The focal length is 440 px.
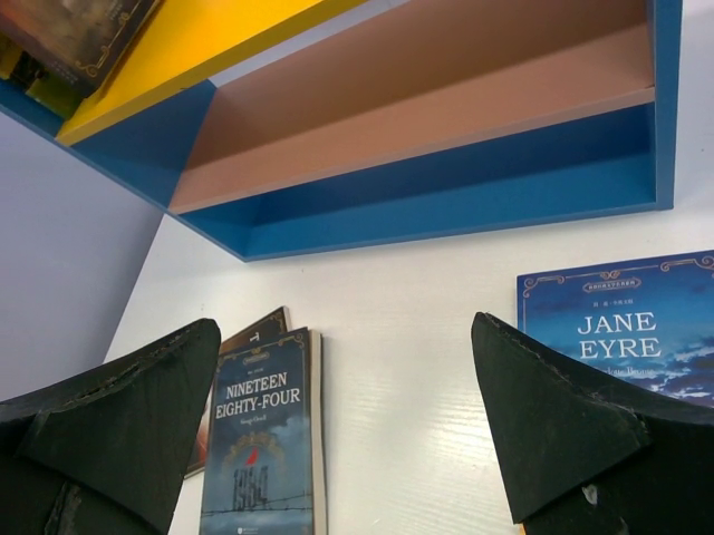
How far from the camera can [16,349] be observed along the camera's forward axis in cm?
63.5

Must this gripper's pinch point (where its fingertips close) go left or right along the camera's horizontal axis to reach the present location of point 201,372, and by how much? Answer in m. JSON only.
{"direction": "left", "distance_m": 0.042}

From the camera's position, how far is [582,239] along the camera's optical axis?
37.9 cm

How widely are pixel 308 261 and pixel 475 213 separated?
21.5cm

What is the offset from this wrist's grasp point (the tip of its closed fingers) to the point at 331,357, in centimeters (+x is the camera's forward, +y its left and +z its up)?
(31.5, 2.3, -7.2)

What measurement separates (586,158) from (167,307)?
1.938 ft

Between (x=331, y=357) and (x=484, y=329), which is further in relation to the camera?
(x=331, y=357)

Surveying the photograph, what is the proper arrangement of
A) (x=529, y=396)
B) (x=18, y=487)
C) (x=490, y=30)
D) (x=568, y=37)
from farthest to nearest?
(x=490, y=30)
(x=568, y=37)
(x=529, y=396)
(x=18, y=487)

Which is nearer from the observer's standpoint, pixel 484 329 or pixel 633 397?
pixel 633 397

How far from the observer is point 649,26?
257 millimetres

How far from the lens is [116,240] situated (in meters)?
0.765

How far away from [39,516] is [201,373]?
65 mm

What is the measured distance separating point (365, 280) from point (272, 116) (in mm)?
205

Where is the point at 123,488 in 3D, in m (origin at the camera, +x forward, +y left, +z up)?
(0.089, 0.048, -0.045)

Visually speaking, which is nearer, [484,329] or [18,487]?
[18,487]

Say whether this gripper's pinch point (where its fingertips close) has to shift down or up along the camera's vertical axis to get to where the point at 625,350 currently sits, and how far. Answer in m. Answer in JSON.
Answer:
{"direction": "down", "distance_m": 0.036}

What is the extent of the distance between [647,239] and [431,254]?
0.190 m

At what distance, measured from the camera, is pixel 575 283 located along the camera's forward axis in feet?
1.107

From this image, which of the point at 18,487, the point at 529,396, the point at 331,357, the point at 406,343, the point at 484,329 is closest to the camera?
the point at 18,487

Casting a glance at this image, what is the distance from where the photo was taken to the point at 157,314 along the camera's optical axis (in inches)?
26.64

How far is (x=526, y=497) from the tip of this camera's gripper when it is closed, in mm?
73

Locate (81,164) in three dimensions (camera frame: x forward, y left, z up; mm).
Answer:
(725, 461, 176)

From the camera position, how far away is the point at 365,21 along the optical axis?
0.463m

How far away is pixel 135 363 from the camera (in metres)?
0.101

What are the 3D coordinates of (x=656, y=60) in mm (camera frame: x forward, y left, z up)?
(246, -168, 119)

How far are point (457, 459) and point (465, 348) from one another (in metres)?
0.093

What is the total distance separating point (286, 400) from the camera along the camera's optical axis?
0.430 m
